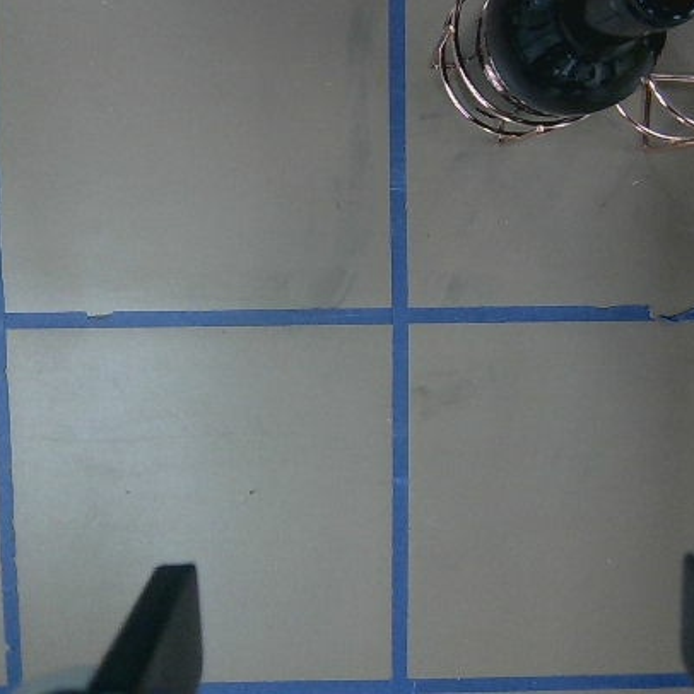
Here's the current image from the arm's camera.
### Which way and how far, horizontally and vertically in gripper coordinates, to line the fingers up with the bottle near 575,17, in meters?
To center the bottle near 575,17 on the tool axis, the gripper moves 0.057 meters to the right and 0.140 meters up.

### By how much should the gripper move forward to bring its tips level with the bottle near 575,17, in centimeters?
About 12.9 centimeters along the axis.

